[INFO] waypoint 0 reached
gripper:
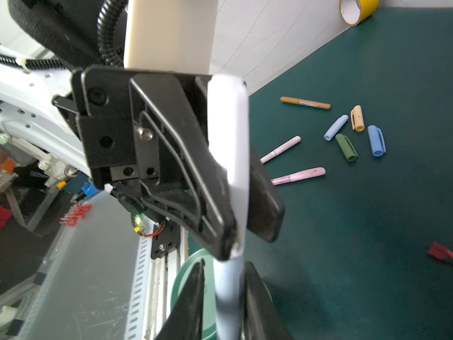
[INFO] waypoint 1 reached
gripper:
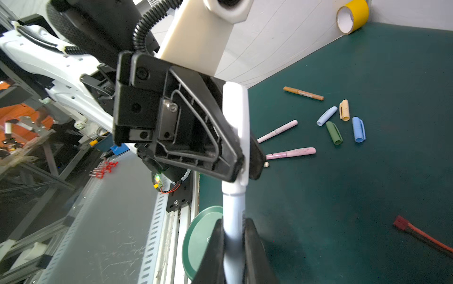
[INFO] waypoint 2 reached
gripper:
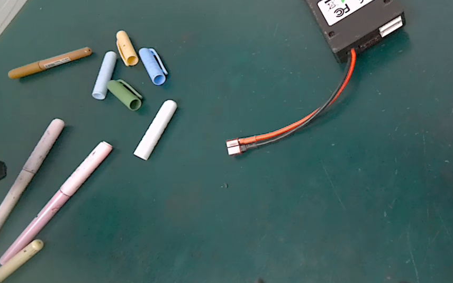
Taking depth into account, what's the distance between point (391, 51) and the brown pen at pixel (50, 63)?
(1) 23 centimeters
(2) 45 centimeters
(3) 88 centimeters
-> (2) 45 centimeters
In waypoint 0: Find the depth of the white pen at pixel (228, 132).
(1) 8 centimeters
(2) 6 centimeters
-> (2) 6 centimeters
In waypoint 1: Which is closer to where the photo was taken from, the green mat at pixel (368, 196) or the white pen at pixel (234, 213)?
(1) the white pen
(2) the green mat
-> (1) the white pen
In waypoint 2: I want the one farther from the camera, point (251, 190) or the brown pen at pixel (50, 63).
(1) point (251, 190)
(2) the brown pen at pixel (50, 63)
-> (2) the brown pen at pixel (50, 63)
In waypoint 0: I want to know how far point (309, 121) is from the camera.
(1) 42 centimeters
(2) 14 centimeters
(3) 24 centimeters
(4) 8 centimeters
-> (1) 42 centimeters
